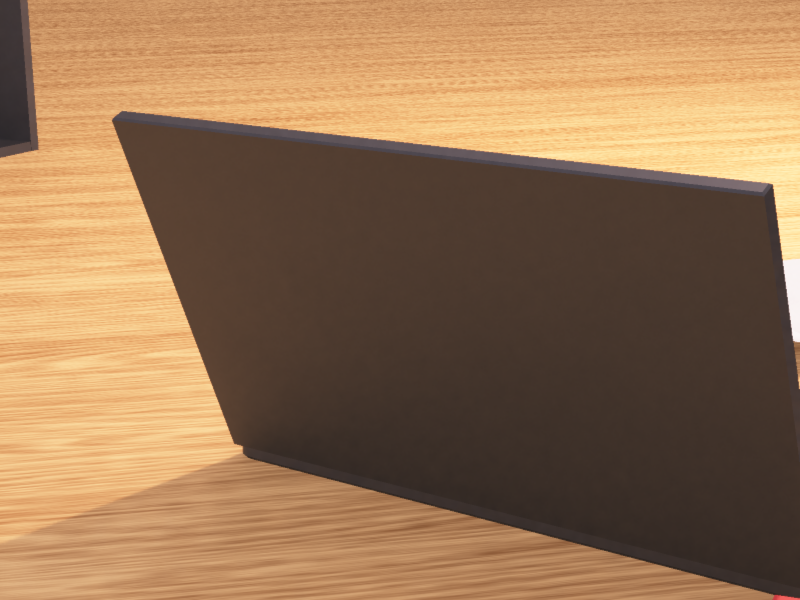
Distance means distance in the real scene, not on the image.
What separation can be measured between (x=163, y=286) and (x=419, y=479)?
17.90 inches

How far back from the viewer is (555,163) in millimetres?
628

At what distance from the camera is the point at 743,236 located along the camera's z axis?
1.948ft

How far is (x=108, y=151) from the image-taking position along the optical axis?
1720 mm

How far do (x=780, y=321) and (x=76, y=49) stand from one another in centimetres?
209.6

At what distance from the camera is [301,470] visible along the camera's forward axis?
841 mm

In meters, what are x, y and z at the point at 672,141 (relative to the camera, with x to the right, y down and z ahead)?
(0.284, -0.165, 1.726)

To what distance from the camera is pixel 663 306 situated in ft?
2.086

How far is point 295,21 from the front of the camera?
2.905 meters

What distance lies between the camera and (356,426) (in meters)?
0.794

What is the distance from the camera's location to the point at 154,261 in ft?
4.163

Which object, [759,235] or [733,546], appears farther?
[733,546]

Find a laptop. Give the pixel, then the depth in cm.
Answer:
(494, 334), 69.9 cm

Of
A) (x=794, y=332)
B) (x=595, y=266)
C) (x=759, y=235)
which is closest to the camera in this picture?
(x=759, y=235)

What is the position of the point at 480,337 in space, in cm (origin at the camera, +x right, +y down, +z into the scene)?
(3.4, 1.6, 70.5)

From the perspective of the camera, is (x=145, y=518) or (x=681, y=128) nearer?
(x=145, y=518)

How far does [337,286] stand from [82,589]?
0.172 m

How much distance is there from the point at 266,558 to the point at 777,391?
24.7 cm
